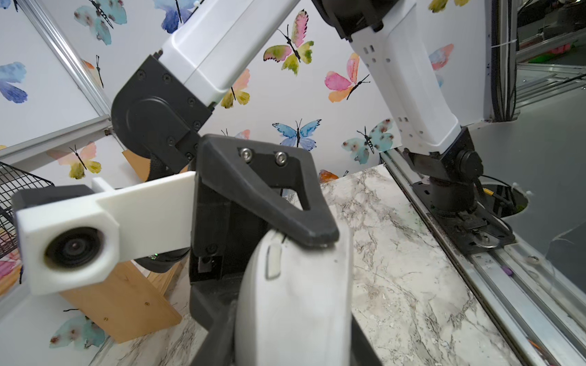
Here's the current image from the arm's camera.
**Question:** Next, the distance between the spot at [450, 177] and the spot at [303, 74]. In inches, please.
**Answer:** About 16.9in.

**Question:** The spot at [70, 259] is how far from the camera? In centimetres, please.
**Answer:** About 9.9cm.

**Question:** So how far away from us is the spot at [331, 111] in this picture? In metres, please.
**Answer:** About 0.663m.

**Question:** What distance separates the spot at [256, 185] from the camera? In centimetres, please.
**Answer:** About 9.0cm.

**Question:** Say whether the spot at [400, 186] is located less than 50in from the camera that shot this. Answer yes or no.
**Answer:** Yes.

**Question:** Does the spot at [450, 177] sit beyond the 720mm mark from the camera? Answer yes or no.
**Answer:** No.

